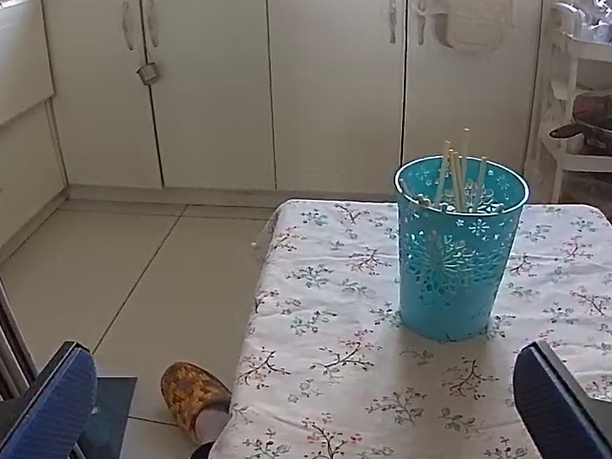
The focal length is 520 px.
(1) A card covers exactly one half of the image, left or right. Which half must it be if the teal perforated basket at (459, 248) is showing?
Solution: left
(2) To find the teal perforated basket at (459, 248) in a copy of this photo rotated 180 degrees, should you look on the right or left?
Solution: left
